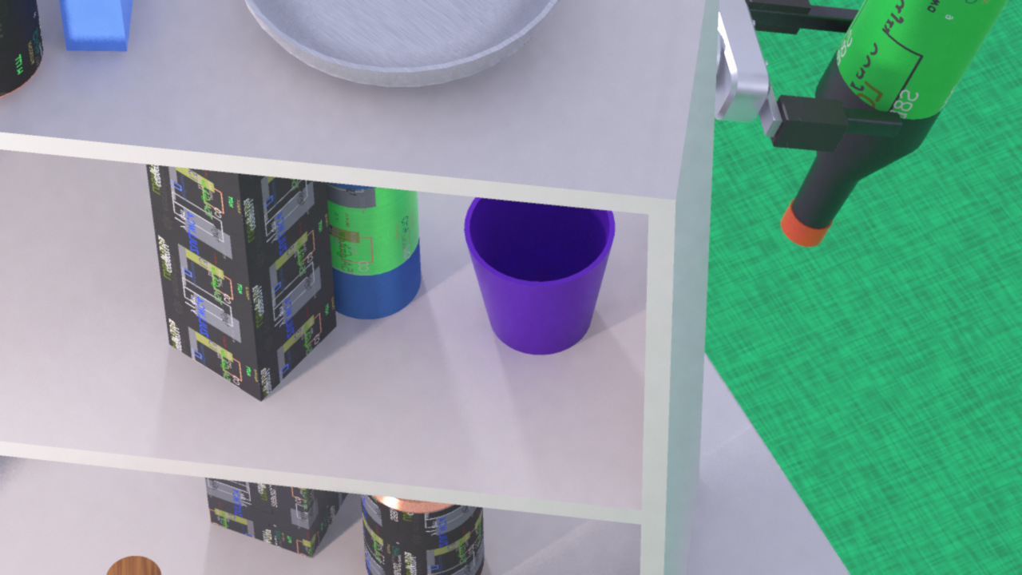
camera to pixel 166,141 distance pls It's 1.99 metres away.
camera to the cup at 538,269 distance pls It's 2.27 metres away.
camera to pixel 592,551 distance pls It's 2.48 metres away.
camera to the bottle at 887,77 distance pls It's 2.44 metres away.
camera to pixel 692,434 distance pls It's 2.38 metres away.
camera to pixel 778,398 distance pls It's 3.63 metres away.
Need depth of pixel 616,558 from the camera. 2.47 metres.
